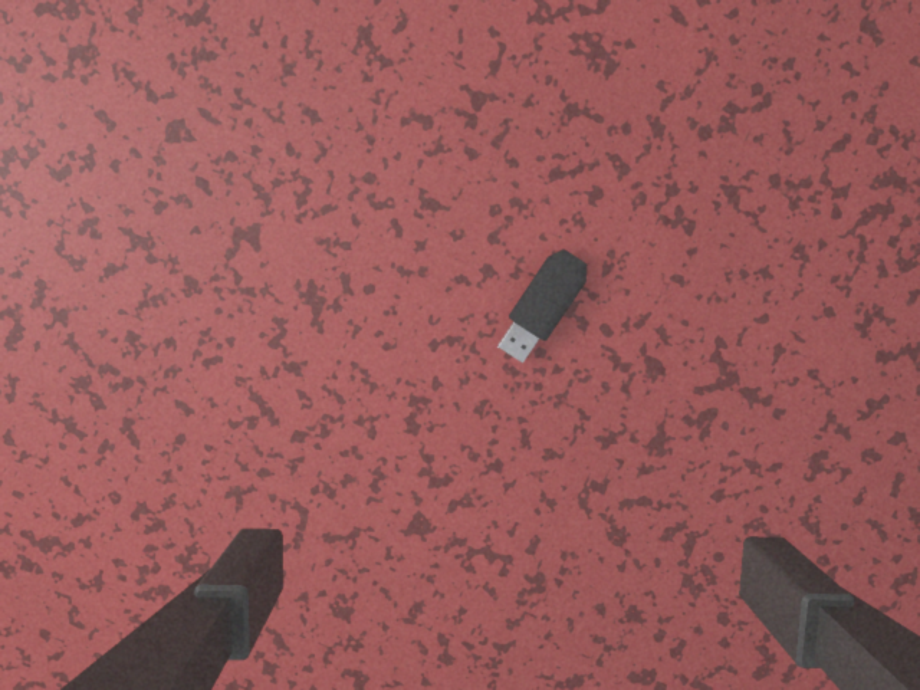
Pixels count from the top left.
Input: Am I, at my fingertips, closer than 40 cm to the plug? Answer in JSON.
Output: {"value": true}
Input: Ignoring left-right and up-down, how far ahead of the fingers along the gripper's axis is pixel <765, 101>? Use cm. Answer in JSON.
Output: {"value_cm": 17}
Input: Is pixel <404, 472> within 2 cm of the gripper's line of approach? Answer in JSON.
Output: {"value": false}
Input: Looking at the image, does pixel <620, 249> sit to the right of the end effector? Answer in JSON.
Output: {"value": true}
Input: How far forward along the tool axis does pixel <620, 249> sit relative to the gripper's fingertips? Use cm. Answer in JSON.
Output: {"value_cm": 17}
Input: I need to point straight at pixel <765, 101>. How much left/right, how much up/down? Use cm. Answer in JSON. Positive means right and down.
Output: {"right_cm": 11, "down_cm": -10}
